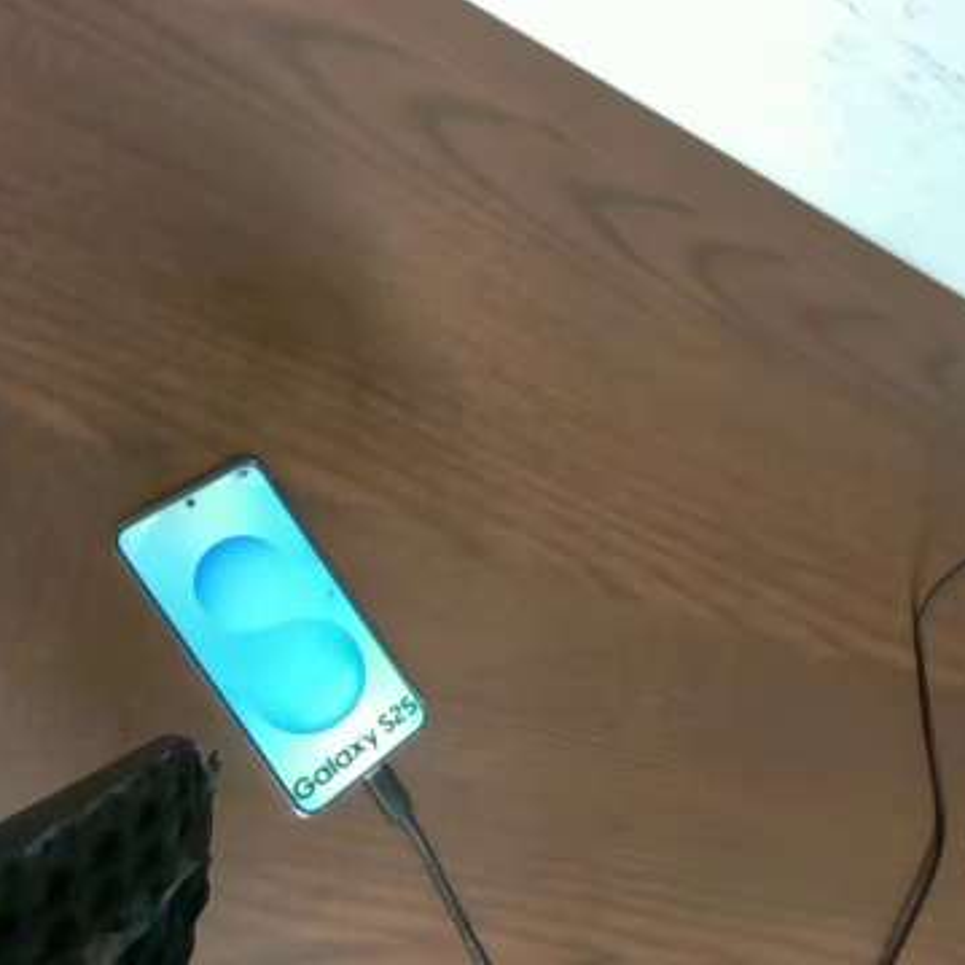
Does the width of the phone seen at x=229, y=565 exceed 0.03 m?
Yes

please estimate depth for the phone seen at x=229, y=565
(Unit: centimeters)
The distance from the camera to the phone seen at x=229, y=565 is 37.5 cm.

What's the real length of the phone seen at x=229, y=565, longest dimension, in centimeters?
Measured along its longest side, the phone seen at x=229, y=565 is about 14.6 cm.

